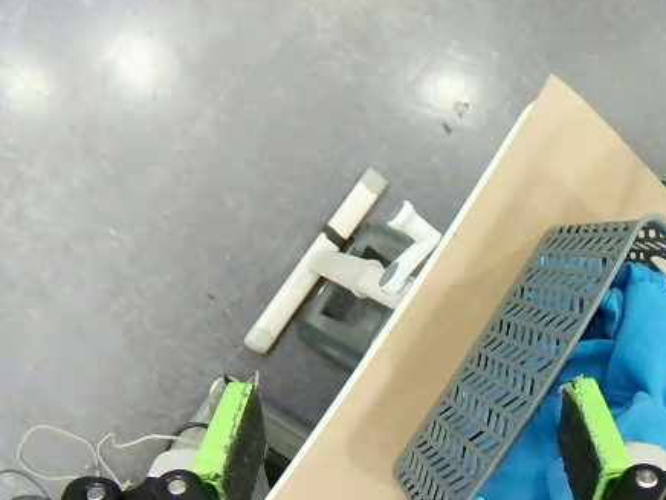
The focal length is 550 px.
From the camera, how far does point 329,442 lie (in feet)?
1.486

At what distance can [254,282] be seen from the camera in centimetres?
128.3

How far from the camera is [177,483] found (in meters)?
0.102

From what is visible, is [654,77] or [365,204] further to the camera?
[654,77]

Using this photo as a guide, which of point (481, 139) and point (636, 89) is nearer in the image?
point (481, 139)

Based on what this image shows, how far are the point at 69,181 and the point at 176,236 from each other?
28.5 centimetres

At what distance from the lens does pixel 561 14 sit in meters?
1.416

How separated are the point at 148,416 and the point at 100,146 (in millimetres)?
640

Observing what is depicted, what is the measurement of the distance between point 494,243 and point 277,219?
86.1 cm

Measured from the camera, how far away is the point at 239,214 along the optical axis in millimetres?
1265

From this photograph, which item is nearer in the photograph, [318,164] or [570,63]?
[318,164]

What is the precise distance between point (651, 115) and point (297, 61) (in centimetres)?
112.6

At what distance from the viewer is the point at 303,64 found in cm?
126.9

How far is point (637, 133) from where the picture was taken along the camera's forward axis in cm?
150.6

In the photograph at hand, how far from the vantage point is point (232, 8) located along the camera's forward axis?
1.223 meters

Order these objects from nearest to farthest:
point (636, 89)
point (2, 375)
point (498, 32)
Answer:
1. point (2, 375)
2. point (498, 32)
3. point (636, 89)

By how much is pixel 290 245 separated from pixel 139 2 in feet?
2.257

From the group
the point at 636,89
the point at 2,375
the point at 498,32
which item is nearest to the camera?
the point at 2,375

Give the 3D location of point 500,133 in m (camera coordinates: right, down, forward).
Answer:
(0.440, -0.306, 1.395)

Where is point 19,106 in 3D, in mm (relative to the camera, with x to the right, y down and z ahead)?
(-749, -320, 1135)

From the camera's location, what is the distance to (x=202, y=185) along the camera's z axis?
4.073 feet

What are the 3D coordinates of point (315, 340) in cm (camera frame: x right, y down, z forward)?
(-4.2, 20.6, 126.2)

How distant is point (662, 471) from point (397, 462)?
1.313 ft
